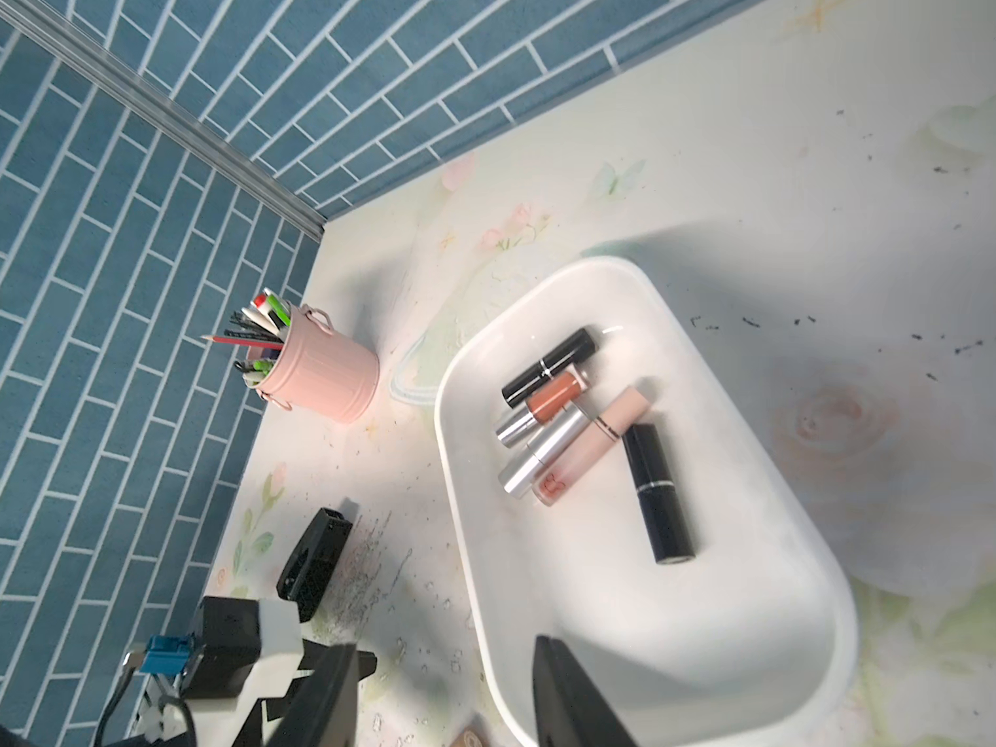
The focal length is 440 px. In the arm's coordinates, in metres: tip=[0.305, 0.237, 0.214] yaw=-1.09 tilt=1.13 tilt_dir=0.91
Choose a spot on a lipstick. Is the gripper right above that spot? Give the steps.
Lipstick: at (534, 413)
Going straight down, the gripper lands at: (700, 667)
Offset right in the image: about -0.066 m
Offset up in the image: about 0.153 m
Image right, in the arm's axes = (cos(yaw), sin(yaw)) = (cos(-1.09), sin(-1.09)) = (0.462, -0.887)
Image up, in the arm's axes = (-sin(yaw), cos(yaw)) = (0.887, 0.462)
Move = offset right * image right + offset up * image up = -0.066 * (0.462, -0.887) + 0.153 * (0.887, 0.462) = (0.105, 0.129) m
Target = tip + move = (0.305, 0.237) + (0.105, 0.129) = (0.410, 0.366) m
Distance to move = sqrt(0.105^2 + 0.129^2) = 0.166 m
Lined up (within 0.02 m)? 0.166 >= 0.02, so no
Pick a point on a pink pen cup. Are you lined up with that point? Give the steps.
Pink pen cup: at (324, 374)
Going straight down, the gripper lands at: (700, 667)
Offset right in the image: about -0.282 m
Offset up in the image: about 0.255 m
Image right, in the arm's axes = (cos(yaw), sin(yaw)) = (cos(-1.09), sin(-1.09)) = (0.462, -0.887)
Image up, in the arm's axes = (-sin(yaw), cos(yaw)) = (0.887, 0.462)
Move = offset right * image right + offset up * image up = -0.282 * (0.462, -0.887) + 0.255 * (0.887, 0.462) = (0.096, 0.368) m
Target = tip + move = (0.305, 0.237) + (0.096, 0.368) = (0.401, 0.605) m
Distance to move = sqrt(0.096^2 + 0.368^2) = 0.380 m
Lined up (within 0.02 m)? 0.380 >= 0.02, so no
